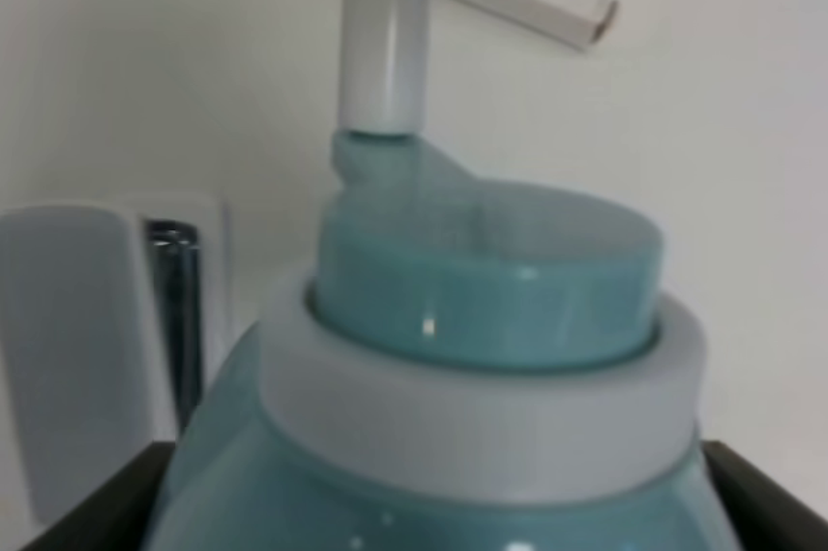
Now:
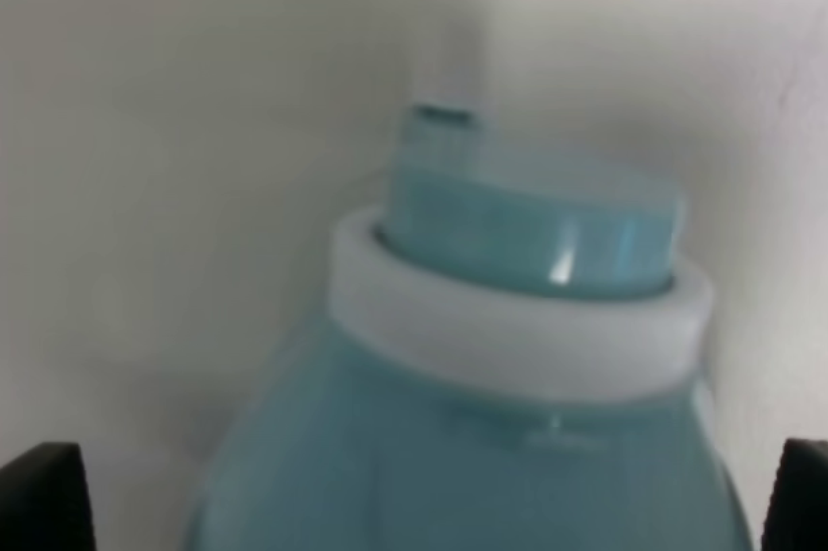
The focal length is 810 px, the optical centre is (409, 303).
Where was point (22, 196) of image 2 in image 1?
out of view
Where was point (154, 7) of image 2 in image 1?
out of view
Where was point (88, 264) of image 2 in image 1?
out of view
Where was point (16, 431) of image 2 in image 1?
out of view
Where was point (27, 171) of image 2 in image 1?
out of view
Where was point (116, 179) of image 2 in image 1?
out of view
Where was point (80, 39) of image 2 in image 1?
out of view
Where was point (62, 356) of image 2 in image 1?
out of view
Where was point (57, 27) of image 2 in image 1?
out of view
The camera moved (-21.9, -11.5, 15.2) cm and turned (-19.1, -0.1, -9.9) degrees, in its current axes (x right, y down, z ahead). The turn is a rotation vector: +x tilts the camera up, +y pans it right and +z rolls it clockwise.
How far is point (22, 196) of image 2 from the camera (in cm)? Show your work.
Match in image 1: out of view, so can't triangulate
Depth by eye ≈ 14.5 cm
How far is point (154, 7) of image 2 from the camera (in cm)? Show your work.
Match in image 1: out of view, so can't triangulate
Depth by eye ≈ 13.1 cm
